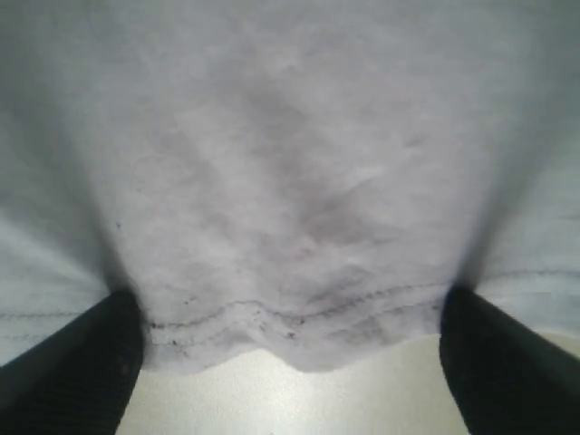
Tell me the sideways offset of the stitched hem at <290, 326> relative to the end effector. left 0.001 m
Give me the range from the camera to the stitched hem at <290, 326>. 0.118 m
